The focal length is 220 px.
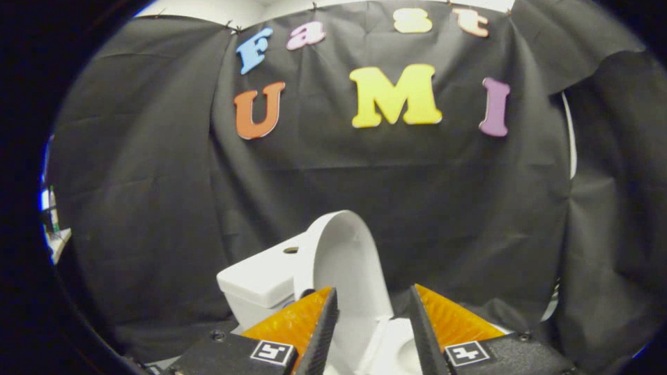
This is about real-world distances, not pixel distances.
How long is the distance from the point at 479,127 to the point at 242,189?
3.977ft

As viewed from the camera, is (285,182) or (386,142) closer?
(386,142)

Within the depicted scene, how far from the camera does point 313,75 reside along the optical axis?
3.304 ft

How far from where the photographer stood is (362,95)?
0.94m

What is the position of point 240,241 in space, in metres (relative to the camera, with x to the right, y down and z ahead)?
(-0.537, 0.330, 1.151)

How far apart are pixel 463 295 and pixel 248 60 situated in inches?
77.81

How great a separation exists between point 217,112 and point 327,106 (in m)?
0.65

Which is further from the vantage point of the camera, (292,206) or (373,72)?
(292,206)

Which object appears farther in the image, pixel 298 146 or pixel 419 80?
pixel 298 146

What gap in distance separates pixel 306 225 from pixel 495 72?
1303 millimetres

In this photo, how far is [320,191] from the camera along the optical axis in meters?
1.08

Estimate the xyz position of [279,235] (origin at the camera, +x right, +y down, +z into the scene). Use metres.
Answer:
(-0.282, 0.272, 1.106)

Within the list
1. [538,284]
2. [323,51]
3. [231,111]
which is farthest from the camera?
[231,111]

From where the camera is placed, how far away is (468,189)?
2.927ft

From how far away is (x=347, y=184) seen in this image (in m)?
1.04

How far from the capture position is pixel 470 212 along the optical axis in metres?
0.90

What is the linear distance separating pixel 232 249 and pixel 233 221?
0.18 metres

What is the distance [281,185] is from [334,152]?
33.5 centimetres

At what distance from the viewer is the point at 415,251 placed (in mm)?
1013

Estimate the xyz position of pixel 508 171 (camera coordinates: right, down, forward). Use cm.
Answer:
(78.0, -10.2, 79.0)

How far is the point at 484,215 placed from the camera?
879 millimetres

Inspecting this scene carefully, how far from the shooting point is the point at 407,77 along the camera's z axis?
34.02 inches

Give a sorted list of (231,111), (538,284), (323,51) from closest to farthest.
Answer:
1. (538,284)
2. (323,51)
3. (231,111)
